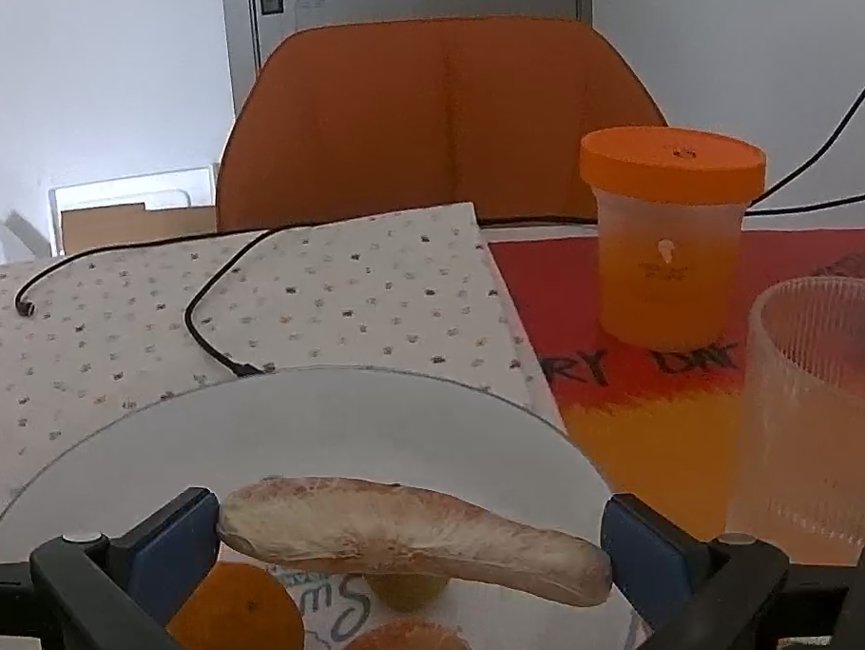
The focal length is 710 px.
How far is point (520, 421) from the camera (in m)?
0.246
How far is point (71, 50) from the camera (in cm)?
149.8
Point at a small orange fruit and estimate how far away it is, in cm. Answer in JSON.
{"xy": [237, 622], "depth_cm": 17.2}
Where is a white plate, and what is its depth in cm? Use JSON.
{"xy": [432, 433], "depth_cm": 26.0}
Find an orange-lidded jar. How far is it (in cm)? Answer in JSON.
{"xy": [675, 192], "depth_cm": 31.7}
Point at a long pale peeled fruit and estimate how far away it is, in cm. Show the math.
Location: (299, 523)
Edge pixels: (413, 572), (424, 489)
Span in the image = sqrt((424 - 413)^2 + (572 - 489)^2) = 84 px
True span ≈ 1.5 cm
Distance from the camera = focal length * true span / span in the image = 710 * 1.5 / 84 = 12.7 cm
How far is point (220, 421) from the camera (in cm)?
26.9
